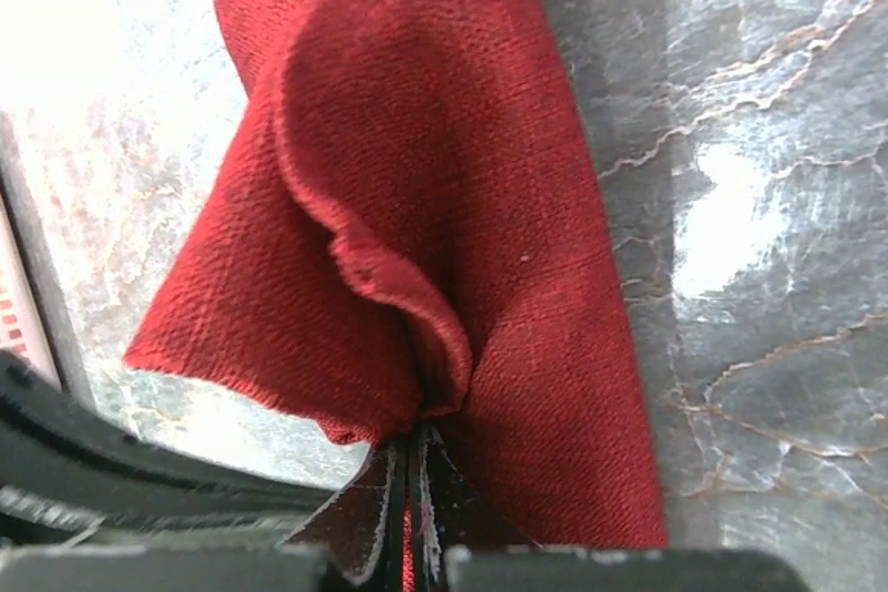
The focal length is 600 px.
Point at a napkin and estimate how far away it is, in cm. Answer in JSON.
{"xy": [453, 215], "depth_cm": 11.7}
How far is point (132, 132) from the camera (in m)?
0.243
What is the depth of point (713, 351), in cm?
10.6
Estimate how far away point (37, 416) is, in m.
0.143
